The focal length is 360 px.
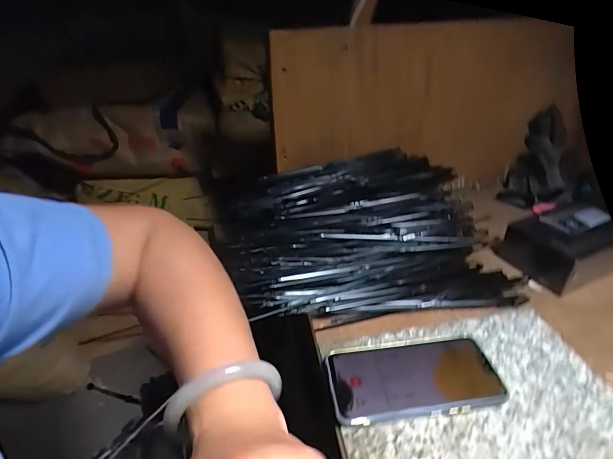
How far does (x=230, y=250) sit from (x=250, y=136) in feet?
2.035

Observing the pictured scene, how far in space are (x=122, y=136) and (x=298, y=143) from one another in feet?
1.924

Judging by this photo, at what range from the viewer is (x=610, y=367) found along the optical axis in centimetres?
38.8

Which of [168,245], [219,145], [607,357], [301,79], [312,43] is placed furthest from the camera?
[219,145]

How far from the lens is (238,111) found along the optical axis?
107.7 cm

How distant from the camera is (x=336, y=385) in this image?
339 mm

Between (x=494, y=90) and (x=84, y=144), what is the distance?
3.259 ft

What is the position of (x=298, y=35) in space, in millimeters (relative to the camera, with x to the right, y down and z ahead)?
(-11, -256, 482)

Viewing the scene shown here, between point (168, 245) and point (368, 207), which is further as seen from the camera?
point (368, 207)

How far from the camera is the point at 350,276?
0.471m

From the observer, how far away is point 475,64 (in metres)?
0.613

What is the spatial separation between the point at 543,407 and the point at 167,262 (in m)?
0.353

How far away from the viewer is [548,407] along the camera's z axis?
0.327 m

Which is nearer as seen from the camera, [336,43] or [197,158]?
[336,43]

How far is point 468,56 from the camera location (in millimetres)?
594

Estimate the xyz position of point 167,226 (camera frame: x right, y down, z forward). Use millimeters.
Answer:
(-118, -2, 307)

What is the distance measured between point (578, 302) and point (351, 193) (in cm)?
33.5

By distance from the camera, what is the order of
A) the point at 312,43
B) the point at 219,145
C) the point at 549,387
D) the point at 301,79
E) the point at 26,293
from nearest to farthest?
the point at 26,293, the point at 549,387, the point at 312,43, the point at 301,79, the point at 219,145

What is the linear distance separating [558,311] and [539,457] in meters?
0.231

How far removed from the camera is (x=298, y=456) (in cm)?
13.4

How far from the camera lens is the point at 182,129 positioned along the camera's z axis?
102.6 centimetres

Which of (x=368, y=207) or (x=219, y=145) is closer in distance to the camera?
(x=368, y=207)

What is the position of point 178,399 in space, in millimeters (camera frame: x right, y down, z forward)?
(-69, 92, 197)
